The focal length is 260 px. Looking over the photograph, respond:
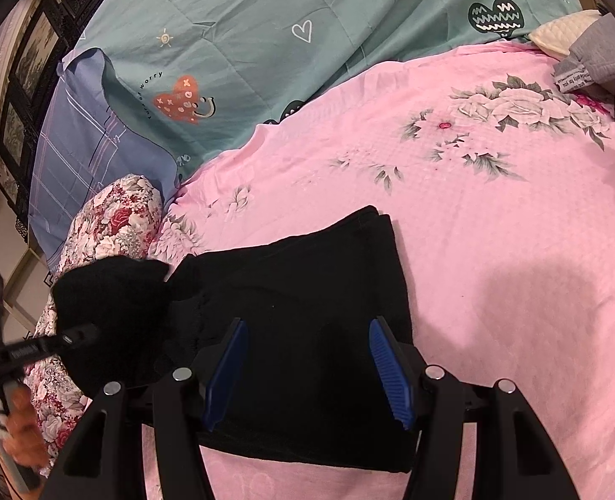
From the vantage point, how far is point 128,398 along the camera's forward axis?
60mm

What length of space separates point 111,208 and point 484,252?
2.435ft

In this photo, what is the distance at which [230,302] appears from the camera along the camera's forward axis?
244mm

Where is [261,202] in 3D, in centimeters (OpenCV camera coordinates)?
(-6.5, -6.7, 36.1)

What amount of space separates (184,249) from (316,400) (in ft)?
1.232

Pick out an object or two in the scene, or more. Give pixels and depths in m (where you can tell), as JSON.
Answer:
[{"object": "floral bolster", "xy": [111, 222], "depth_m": 0.512}, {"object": "pink floral bedsheet", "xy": [503, 235], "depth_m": 0.144}, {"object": "blue pillow", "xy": [82, 151]}, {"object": "teal quilt", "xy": [271, 45], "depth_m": 0.403}]

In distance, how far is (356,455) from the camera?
10.9 centimetres

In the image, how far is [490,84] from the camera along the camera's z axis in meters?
0.244

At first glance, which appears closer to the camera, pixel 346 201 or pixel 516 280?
pixel 516 280

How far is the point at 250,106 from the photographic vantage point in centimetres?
52.2

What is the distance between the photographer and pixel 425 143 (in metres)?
0.250

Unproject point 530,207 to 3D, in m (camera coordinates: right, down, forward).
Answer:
(0.167, -0.033, 0.140)

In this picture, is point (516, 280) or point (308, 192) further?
point (308, 192)

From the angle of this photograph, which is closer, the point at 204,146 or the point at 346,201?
the point at 346,201

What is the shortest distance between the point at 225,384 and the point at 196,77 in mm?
621

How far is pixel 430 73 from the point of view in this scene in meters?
0.304

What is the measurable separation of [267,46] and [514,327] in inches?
22.87

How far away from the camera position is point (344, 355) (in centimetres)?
15.7
